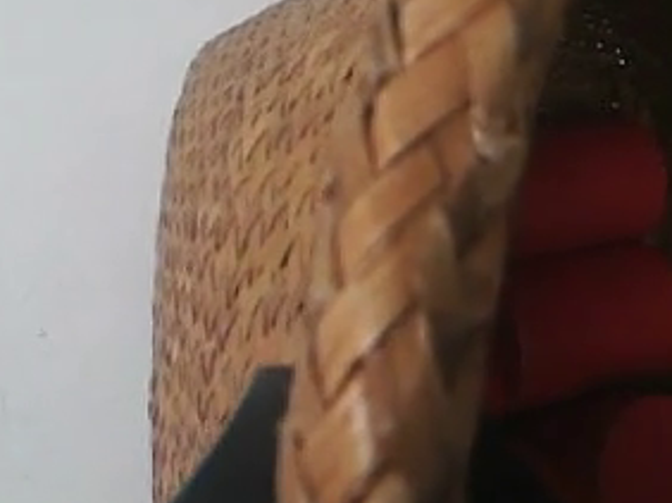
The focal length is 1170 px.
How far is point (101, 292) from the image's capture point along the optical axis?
1.398 feet

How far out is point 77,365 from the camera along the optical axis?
409 millimetres

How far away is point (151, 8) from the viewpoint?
50.1 cm

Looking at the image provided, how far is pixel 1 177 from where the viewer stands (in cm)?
44.4

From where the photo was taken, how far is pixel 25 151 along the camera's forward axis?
0.452m

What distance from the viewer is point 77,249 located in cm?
43.3

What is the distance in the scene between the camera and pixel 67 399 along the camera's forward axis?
403 mm
